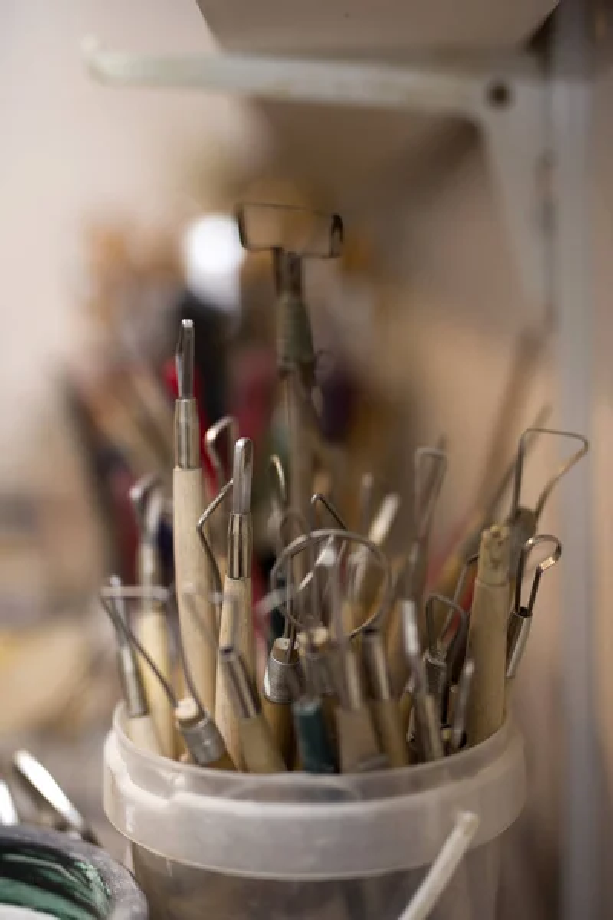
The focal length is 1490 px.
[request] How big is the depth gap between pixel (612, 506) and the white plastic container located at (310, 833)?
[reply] 16.9 centimetres
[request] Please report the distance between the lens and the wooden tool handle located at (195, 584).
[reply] 51.5 centimetres
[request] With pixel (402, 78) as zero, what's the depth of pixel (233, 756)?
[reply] -17.9 centimetres
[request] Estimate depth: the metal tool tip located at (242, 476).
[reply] 49.2 centimetres
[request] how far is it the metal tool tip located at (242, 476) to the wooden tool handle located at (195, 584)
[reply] 4.7 centimetres
